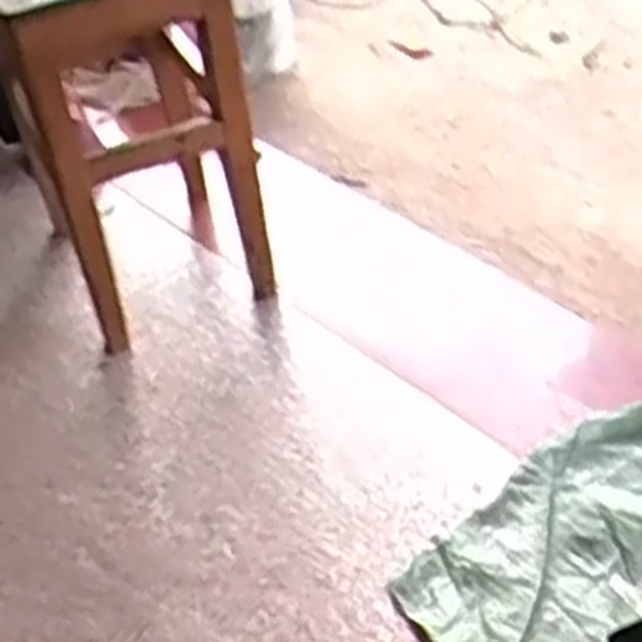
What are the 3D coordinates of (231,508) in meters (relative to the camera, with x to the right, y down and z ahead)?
(-0.091, 0.190, 1.123)

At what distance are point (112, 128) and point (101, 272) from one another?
67.3cm

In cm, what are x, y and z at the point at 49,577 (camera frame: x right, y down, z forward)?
(-25.8, 24.4, 106.9)

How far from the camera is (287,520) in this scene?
43.32 inches

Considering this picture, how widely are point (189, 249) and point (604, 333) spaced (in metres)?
0.552

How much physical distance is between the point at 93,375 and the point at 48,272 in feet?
0.828

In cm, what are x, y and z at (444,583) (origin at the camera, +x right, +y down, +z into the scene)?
(11.4, 24.3, 101.4)

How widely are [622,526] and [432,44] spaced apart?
126.6cm

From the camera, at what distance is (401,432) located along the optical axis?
118.4 cm

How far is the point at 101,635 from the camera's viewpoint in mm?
1012

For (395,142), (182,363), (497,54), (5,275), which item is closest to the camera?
(182,363)

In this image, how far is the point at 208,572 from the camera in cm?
105.3

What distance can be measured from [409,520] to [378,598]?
0.333 feet

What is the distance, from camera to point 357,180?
164.1 cm

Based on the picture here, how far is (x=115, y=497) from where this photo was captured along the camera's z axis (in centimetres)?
114.9

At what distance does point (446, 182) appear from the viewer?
5.464ft

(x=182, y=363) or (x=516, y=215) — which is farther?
(x=516, y=215)

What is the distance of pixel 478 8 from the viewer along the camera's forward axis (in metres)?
2.359

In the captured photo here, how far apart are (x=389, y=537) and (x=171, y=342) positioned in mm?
410

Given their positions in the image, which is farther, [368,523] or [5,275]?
[5,275]

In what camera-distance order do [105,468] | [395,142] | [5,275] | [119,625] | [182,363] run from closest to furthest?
[119,625] → [105,468] → [182,363] → [5,275] → [395,142]

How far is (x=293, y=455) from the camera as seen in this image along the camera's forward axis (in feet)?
3.875
